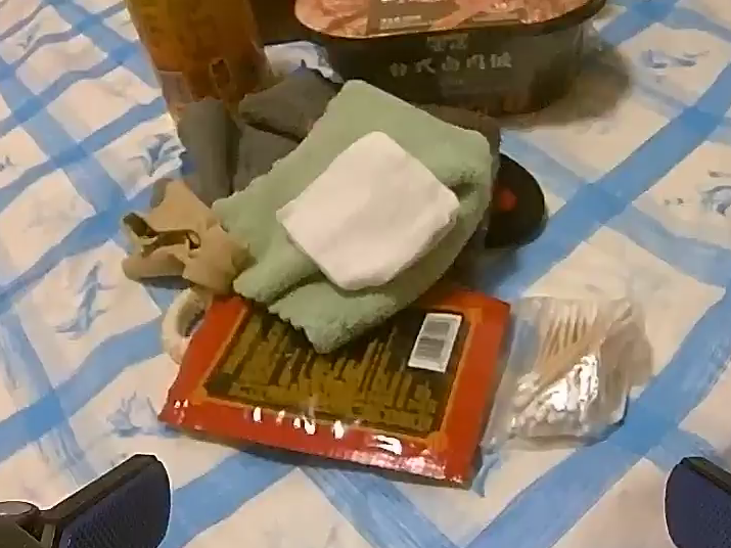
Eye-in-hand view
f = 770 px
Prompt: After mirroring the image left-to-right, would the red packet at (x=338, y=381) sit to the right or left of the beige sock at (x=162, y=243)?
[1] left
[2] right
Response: 1

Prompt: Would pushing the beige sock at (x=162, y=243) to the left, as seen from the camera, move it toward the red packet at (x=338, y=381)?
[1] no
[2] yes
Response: 1

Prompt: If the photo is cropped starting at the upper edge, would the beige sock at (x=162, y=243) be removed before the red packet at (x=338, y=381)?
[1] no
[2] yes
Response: 2

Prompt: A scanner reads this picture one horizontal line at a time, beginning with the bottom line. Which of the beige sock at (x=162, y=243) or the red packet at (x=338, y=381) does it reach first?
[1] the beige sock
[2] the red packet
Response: 2

